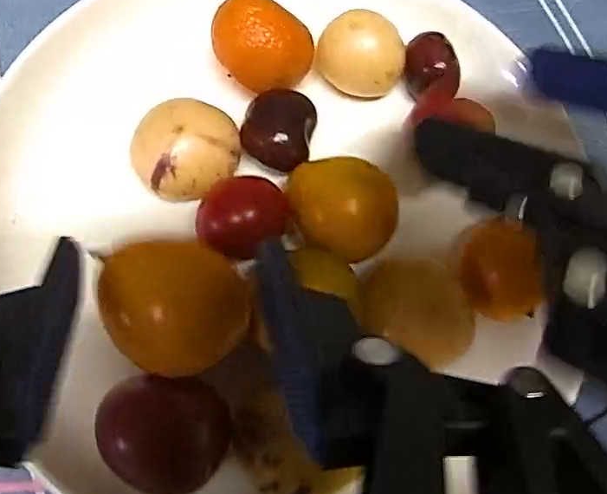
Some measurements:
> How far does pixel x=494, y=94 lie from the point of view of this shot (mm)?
Approximately 227 millimeters
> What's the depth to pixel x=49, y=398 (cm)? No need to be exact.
Approximately 8 centimeters
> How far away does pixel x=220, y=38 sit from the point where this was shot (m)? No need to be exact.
Approximately 0.19 meters
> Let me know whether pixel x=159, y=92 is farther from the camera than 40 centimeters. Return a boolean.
False
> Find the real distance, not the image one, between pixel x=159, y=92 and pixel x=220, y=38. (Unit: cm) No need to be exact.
Approximately 4 centimeters
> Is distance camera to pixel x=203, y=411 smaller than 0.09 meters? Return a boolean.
False
